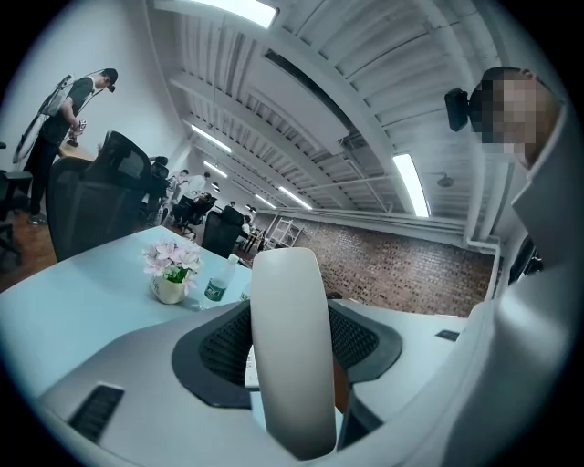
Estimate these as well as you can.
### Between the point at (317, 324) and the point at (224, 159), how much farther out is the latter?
by 461 centimetres

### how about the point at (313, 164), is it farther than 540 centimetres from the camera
no

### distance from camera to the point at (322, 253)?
That's 441 centimetres.

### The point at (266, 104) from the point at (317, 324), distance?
Just about 245 centimetres.

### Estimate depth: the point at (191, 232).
335 centimetres or so.

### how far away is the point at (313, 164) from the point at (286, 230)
Just about 305 centimetres.

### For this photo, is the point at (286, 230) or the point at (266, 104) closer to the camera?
Should be the point at (266, 104).

